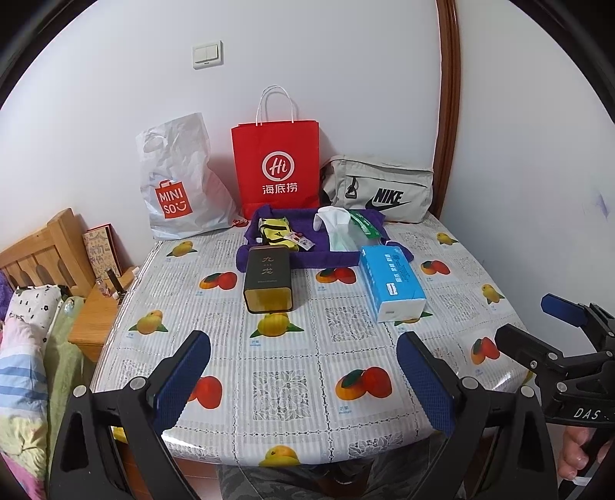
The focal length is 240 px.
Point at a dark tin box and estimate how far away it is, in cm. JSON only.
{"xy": [268, 279], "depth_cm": 38.9}
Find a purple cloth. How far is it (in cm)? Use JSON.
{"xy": [308, 259], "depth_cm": 49.4}
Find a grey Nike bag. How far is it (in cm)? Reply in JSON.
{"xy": [379, 189], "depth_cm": 62.3}
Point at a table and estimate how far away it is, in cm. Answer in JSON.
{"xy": [292, 385], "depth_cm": 30.8}
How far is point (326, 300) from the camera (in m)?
0.439
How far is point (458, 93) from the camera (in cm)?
52.9
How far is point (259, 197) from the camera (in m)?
0.641
